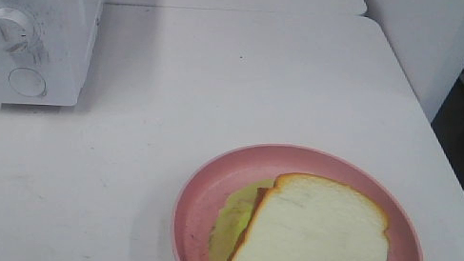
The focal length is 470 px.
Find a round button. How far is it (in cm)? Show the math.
Location: (27, 82)
Edge pixels: (10, 82), (45, 82)
Size in the image = 45 - 10 = 35 px
Actual size ≈ 3.5 cm
Distance = focal length × actual size / size in the image = 470 × 3.5 / 35 = 47.0 cm
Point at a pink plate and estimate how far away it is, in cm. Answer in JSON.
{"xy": [241, 168], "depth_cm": 46.1}
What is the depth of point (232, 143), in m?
0.509
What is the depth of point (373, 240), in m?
0.376
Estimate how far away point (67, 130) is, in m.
0.510
